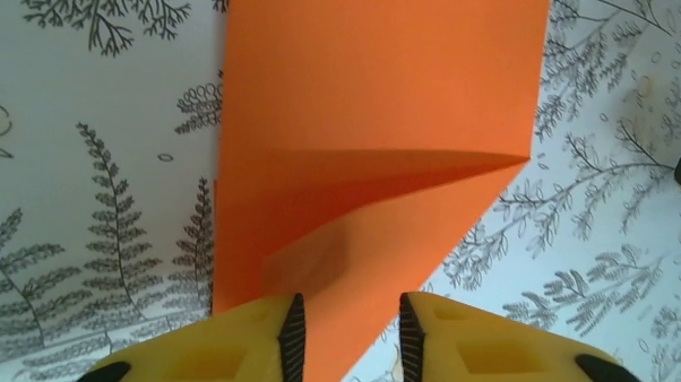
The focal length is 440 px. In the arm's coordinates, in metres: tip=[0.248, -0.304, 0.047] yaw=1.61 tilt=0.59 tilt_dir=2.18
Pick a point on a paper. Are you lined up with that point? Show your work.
Paper: at (386, 48)
Going straight down, the gripper lands at: (298, 263)
Error right in the picture ≈ 0.026 m
Error up in the picture ≈ 0.058 m
Picture right, in the arm's axes = (cos(yaw), sin(yaw)) = (cos(1.61), sin(1.61)) = (-0.039, 0.999)
Picture up, in the arm's axes = (-sin(yaw), cos(yaw)) = (-0.999, -0.039)
Move = error right × picture right + error up × picture up = 0.026 × (-0.039, 0.999) + 0.058 × (-0.999, -0.039) = (-0.059, 0.024) m
Target = tip + move = (0.248, -0.304) + (-0.059, 0.024) = (0.189, -0.280) m
Length of the move = √((-0.059)² + 0.024²) = 0.064 m
Lined up (within 0.02 m)? 0.064 ≥ 0.02, so no
